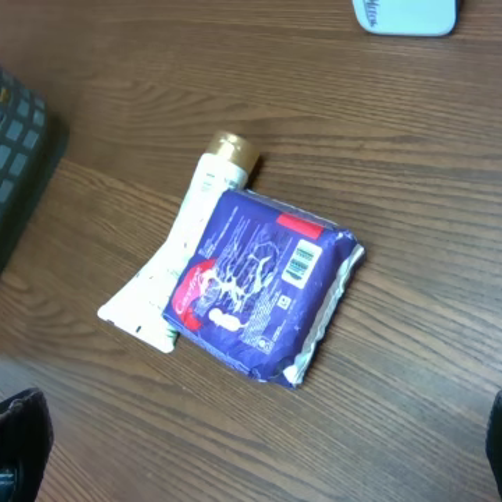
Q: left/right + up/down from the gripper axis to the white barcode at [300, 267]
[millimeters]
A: 23 millimeters to the right and 79 millimeters down
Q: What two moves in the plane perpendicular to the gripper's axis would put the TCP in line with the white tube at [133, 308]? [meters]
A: 0.124 meters to the left and 0.151 meters down
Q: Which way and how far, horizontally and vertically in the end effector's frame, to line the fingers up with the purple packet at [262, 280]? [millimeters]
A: 4 millimeters to the left and 93 millimeters down
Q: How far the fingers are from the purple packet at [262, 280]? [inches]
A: 9.7 inches
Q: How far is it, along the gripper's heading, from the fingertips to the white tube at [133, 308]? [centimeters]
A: 28.2 centimeters
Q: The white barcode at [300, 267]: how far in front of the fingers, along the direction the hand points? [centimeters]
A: 22.4 centimeters
